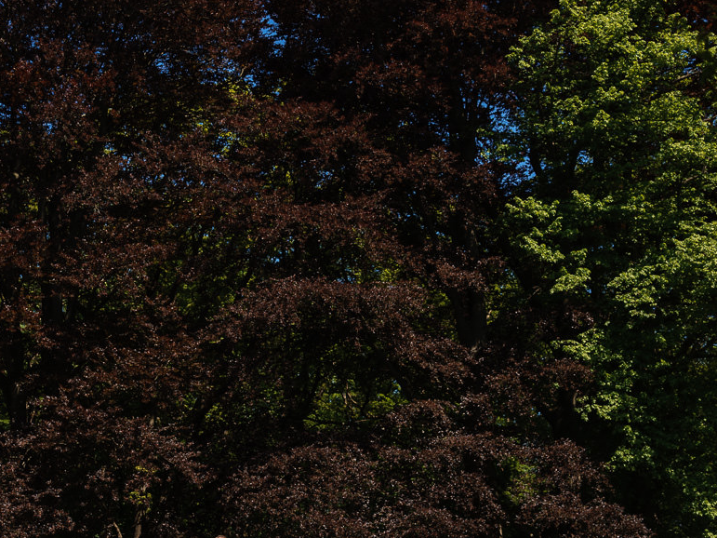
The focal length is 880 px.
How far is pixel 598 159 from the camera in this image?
71.9 ft

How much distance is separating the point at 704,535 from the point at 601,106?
9530 mm

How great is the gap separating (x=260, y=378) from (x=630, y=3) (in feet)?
40.9

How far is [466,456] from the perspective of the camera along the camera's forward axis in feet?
64.3

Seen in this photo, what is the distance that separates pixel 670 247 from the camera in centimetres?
2089

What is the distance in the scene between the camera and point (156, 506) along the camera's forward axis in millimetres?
18707

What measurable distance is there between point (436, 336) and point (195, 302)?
6201 mm

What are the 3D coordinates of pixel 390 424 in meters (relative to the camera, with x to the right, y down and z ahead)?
(0.64, 3.40, 19.60)

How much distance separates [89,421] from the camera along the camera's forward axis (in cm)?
1736

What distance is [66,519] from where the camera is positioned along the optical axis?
1724cm

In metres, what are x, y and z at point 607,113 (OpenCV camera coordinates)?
(5.51, -3.52, 20.98)

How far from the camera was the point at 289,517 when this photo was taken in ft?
56.4

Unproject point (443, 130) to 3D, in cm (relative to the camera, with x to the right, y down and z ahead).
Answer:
(213, -361, 2366)

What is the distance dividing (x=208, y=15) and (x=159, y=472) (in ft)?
36.1

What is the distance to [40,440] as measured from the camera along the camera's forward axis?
56.6ft

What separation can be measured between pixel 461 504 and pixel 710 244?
752 centimetres

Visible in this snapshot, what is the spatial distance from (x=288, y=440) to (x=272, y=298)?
3306 millimetres

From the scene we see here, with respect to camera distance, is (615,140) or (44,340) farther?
(615,140)

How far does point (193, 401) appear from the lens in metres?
22.0

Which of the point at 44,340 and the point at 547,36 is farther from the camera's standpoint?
the point at 547,36
